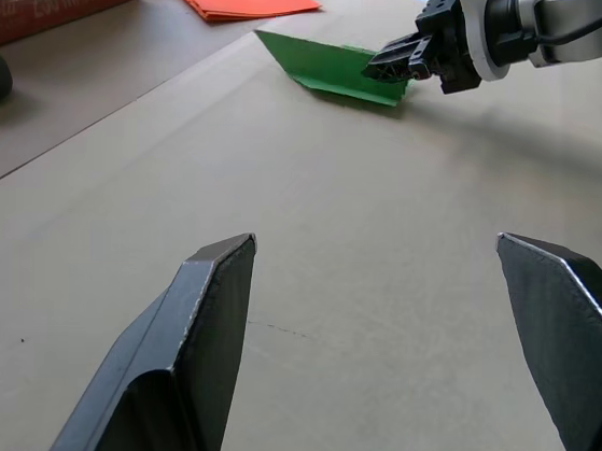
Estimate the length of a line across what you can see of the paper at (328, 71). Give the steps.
True size: about 3.9 cm
Edge pixels: (324, 90), (334, 46)
Size in the image = sqrt((334 - 324)^2 + (90 - 46)^2) = 45 px
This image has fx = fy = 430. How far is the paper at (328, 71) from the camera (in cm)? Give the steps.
Distance from the camera = focal length * true size / size in the image = 430 * 3.9 / 45 = 37.3 cm
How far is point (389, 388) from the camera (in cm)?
19.0
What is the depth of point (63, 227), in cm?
24.0
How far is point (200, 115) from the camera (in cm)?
34.1
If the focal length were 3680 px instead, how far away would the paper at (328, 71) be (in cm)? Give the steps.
Distance from the camera = focal length * true size / size in the image = 3680 * 3.9 / 45 = 318.9 cm
